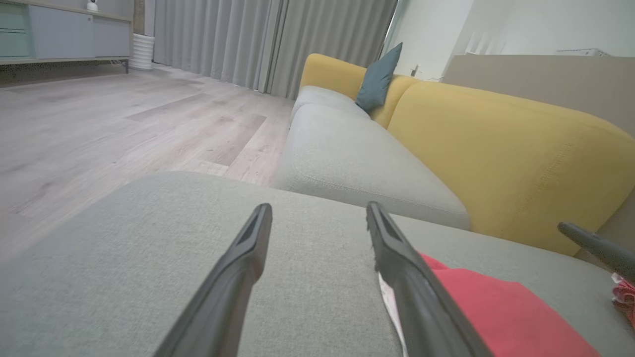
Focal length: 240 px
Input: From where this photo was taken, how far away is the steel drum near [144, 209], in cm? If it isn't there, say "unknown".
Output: unknown
Input: Point to the sofa. If it isn't there, say "unknown".
Output: [357, 153]
Input: How far off is the surface at [237, 52] from whoever took this picture, in cm?
Output: 323.8 cm
